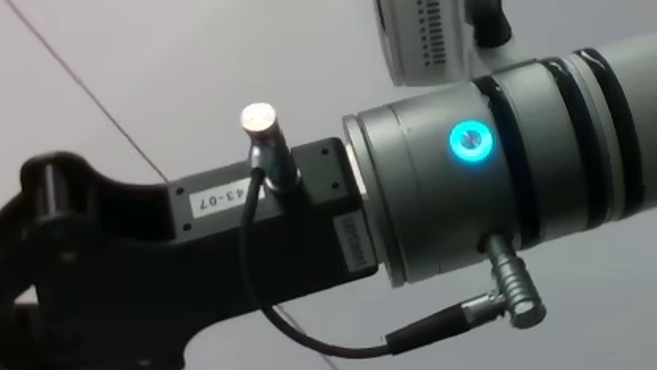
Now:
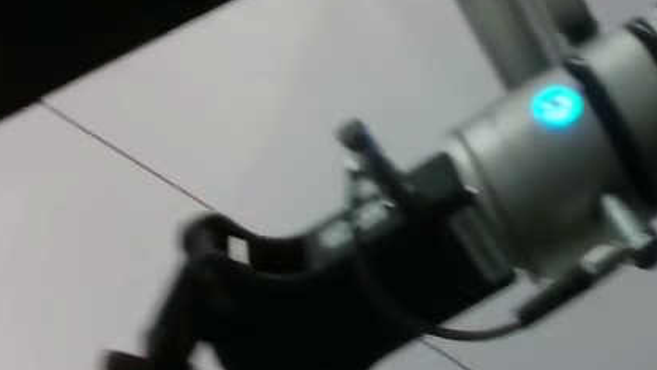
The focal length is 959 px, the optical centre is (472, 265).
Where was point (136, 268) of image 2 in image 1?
[8, 144]
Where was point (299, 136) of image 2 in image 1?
[216, 71]
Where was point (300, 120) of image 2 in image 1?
[223, 57]
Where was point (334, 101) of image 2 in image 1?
[262, 50]
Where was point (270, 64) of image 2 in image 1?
out of view
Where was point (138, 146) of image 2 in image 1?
[48, 25]
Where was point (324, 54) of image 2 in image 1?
[266, 2]
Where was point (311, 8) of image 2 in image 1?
out of view
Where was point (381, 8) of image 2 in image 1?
out of view
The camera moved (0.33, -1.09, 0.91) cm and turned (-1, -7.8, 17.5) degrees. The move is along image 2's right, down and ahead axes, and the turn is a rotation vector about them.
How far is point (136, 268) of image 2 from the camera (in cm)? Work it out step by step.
Match in image 1: (8, 144)
Lens distortion: small
With the camera's turn undone = (8, 144) rotated by (1, 7.8, -17.5) degrees = (142, 253)
Disparity in y = 253 - 268 = -15 px
Pixels from centre = 253 - 265 = -12 px
Depth = (focal length * move down - pixels from centre * move ahead) / disparity = (959 * (-1.09) - (-12) * 0.91) / (-15) = (-1045.31 - (-10.92)) / (-15) = -1034.39 / (-15) = 69.0 cm
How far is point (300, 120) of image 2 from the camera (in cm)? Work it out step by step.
Match in image 1: (223, 57)
Lens distortion: small
With the camera's turn undone = (223, 57) rotated by (1, 7.8, -17.5) degrees = (304, 109)
Disparity in y = 109 - 120 = -11 px
Pixels from centre = 109 - 265 = -156 px
Depth = (focal length * move down - pixels from centre * move ahead) / disparity = (959 * (-1.09) - (-156) * 0.91) / (-11) = (-1045.31 - (-141.96)) / (-11) = -903.35 / (-11) = 82.1 cm
